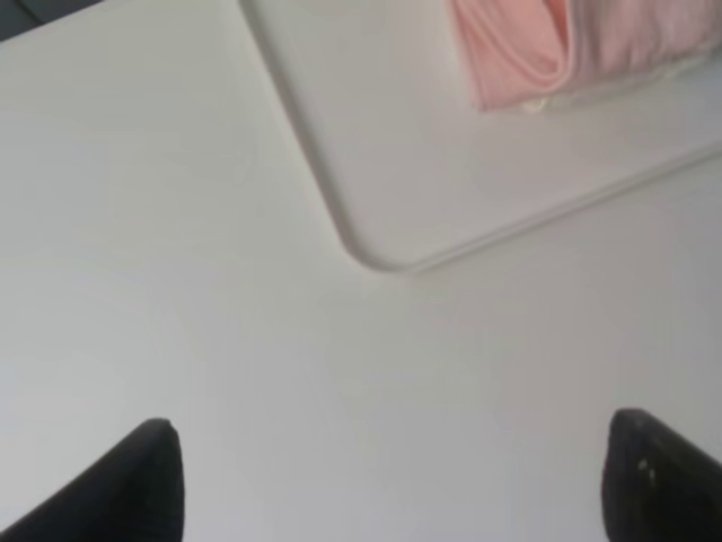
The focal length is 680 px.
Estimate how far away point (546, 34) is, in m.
0.35
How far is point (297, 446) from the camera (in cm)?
38.8
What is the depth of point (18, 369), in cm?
39.6
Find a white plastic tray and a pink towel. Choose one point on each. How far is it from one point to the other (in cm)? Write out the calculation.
White plastic tray: pixel (426, 180), depth ≈ 40.4 cm
Pink towel: pixel (527, 50), depth ≈ 36.2 cm
Offset in the image plane ≈ 7.9 cm
Depth offset = 40.4 - 36.2 = 4.2 cm
Distance = √(offset in the image plane² + depth offset²) = √(7.9² + 4.2²) = 8.9 cm
